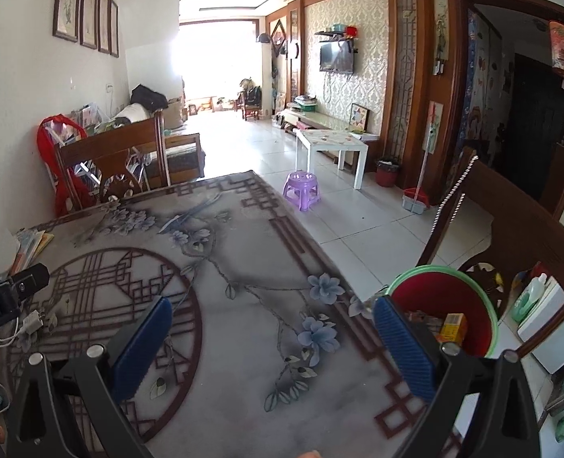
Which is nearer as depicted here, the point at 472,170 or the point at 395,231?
the point at 472,170

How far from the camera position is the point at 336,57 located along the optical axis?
8.362ft

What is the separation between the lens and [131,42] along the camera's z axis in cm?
217.8

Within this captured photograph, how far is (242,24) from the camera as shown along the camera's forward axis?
3.74 m

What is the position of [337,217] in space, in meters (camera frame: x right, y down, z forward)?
(0.429, -0.088, 1.871)

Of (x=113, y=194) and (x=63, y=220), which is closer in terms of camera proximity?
(x=63, y=220)

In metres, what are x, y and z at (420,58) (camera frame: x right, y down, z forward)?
(1.238, -1.483, 1.537)

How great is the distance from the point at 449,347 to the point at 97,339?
421 mm

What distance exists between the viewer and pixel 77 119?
37.36 inches

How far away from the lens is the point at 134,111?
1.89 m

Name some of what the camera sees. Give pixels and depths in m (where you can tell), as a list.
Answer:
- yellow box [454, 325]
- red trash bin [472, 293]: 0.372 m

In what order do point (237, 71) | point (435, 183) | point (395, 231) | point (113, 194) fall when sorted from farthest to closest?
point (237, 71) > point (435, 183) > point (395, 231) > point (113, 194)

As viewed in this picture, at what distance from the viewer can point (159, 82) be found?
2744 mm

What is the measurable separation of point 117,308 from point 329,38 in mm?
3542

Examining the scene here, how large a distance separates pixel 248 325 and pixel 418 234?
176.7cm

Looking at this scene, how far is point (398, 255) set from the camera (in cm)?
152.5

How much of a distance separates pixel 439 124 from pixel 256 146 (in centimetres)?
231.4

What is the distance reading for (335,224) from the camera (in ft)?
5.89
